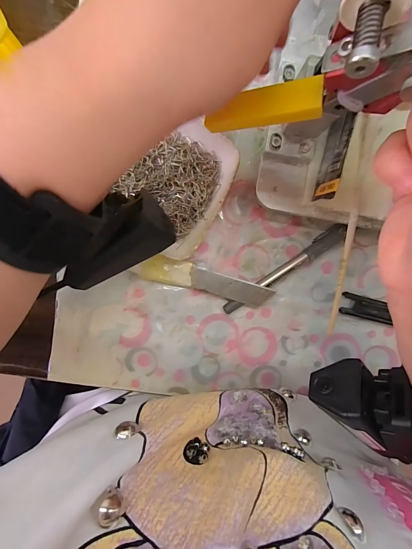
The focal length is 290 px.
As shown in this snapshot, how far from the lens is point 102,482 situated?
12.1 cm

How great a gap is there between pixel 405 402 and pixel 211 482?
0.108m

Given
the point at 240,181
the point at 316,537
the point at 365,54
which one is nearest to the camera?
the point at 365,54

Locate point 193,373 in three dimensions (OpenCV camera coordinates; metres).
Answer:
(-0.011, 0.085, 0.242)

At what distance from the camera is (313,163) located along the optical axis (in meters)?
0.208

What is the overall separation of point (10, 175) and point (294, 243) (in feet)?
0.644

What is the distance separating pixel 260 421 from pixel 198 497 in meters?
0.083

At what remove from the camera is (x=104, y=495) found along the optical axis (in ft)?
0.402

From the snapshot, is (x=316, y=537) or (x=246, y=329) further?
(x=246, y=329)

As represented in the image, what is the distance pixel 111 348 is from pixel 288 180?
7.64 inches

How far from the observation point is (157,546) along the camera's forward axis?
0.117 metres

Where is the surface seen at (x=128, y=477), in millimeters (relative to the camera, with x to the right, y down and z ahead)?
(-38, 99, 138)

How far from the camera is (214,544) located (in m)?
0.116

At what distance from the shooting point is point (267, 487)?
0.486 ft

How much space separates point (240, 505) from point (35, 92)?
7.30 inches

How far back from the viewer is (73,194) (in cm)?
10.9

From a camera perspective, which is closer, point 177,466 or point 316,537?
point 316,537

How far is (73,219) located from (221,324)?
6.12 inches

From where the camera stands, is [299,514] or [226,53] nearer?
[226,53]

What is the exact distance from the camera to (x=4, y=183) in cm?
9.8

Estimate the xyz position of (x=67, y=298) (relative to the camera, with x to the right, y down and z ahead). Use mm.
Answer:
(-115, 20, 235)

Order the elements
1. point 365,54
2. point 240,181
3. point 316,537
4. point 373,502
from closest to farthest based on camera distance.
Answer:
point 365,54 → point 316,537 → point 373,502 → point 240,181

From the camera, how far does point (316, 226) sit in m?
0.231
